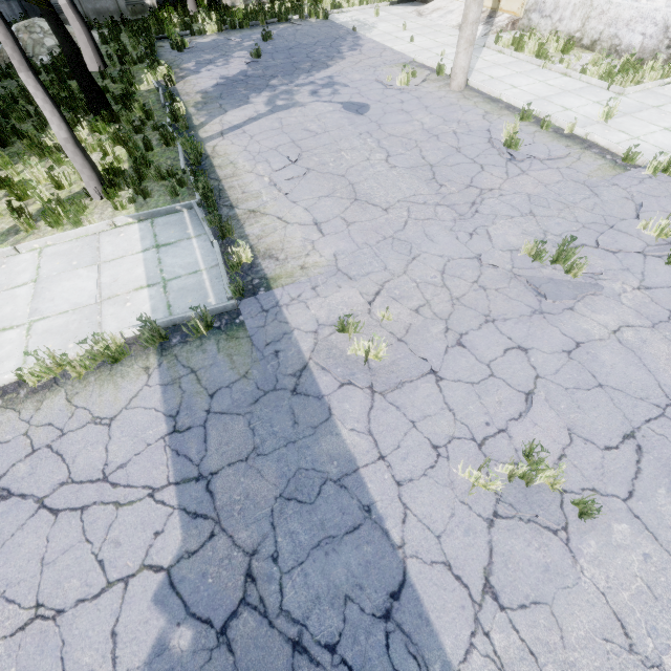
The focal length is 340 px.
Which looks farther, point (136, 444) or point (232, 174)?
point (232, 174)

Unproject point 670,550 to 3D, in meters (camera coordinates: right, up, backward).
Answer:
(3.10, -1.99, -3.10)

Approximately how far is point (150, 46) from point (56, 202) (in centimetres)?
1237

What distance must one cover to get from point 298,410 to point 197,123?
9460mm

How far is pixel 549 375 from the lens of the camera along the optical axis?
4246mm

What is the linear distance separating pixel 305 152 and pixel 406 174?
2.59 m

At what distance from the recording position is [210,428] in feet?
13.1

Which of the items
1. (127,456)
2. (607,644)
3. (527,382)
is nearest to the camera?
(607,644)

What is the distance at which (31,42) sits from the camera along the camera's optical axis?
14086 millimetres

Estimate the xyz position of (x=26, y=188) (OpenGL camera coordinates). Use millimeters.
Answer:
(-7028, 3353, -7637)

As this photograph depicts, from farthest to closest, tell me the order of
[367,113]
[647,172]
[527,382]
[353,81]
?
1. [353,81]
2. [367,113]
3. [647,172]
4. [527,382]

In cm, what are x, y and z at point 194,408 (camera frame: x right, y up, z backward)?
(-175, -90, -416)

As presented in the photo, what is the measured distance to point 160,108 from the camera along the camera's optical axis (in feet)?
33.8

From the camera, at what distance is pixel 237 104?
1028 centimetres

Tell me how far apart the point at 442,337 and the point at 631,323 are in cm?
267

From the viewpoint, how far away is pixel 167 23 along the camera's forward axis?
54.1ft

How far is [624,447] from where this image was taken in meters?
3.68

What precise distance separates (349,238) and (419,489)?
4.29 metres

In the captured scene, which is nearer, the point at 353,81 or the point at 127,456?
the point at 127,456

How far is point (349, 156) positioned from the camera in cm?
797

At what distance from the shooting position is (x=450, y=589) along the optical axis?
2.99 meters

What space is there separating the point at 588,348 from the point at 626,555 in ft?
7.89

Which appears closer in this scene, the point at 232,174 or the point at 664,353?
the point at 664,353
